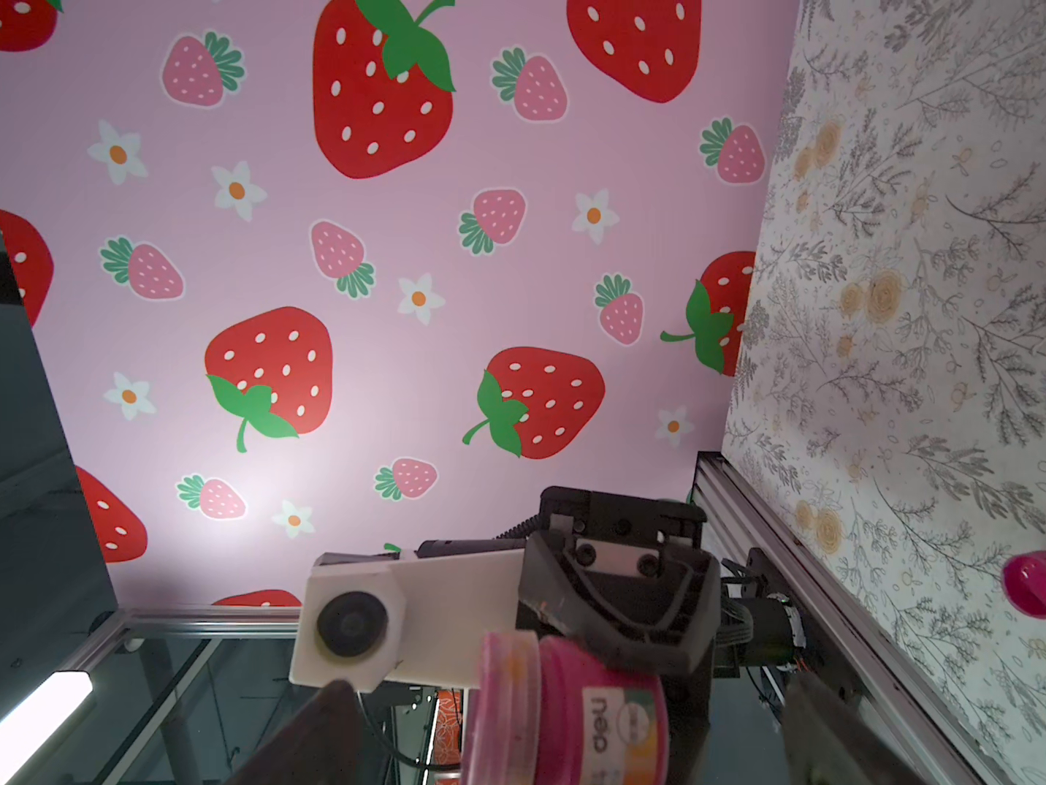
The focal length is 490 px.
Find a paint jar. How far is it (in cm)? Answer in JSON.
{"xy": [567, 723], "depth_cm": 9.0}
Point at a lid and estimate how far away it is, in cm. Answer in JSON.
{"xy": [504, 723], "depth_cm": 8.8}
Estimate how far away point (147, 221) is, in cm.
60.7
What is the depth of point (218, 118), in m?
0.576
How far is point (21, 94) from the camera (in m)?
0.552
